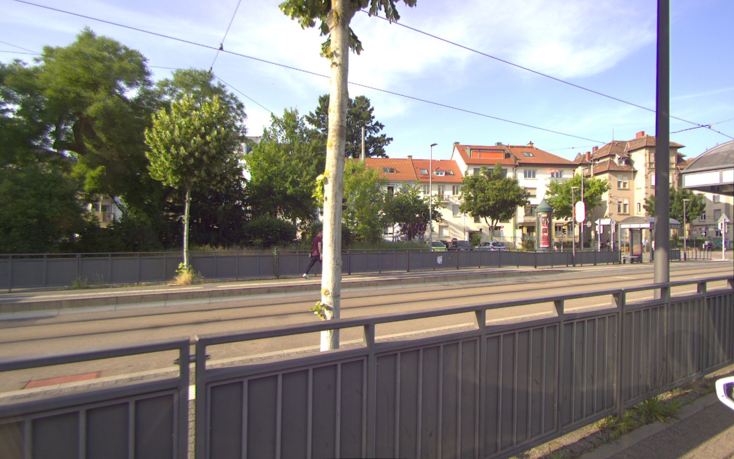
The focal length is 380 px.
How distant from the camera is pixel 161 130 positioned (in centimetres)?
1083

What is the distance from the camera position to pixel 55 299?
8.16 metres

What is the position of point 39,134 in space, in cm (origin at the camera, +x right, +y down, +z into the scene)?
(-1659, -473, 1888)

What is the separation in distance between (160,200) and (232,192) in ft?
14.9

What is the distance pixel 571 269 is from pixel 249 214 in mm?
21434

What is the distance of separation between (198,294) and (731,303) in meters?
9.90

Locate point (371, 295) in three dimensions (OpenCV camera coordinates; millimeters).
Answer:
(30, 1709, 10598)

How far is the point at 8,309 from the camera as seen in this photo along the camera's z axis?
25.3 feet

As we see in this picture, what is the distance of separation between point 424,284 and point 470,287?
1.58m

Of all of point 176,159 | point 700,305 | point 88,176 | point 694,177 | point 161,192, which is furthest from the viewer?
point 161,192

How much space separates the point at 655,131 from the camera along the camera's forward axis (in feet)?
11.0

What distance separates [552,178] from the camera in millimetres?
50046

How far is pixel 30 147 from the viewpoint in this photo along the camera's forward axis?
59.4ft

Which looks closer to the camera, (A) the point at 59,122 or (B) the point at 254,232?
(A) the point at 59,122

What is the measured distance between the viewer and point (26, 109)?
50.7 feet

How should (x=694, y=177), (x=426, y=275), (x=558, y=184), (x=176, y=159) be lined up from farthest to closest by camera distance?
(x=558, y=184)
(x=426, y=275)
(x=176, y=159)
(x=694, y=177)

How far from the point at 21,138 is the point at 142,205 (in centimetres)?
625

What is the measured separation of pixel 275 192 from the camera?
1149 inches

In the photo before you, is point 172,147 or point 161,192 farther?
point 161,192

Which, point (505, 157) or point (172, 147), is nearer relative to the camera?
point (172, 147)

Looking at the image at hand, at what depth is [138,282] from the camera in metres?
11.0

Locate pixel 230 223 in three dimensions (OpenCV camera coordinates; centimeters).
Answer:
(-974, -55, 2637)

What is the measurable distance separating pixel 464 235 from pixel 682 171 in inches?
2012
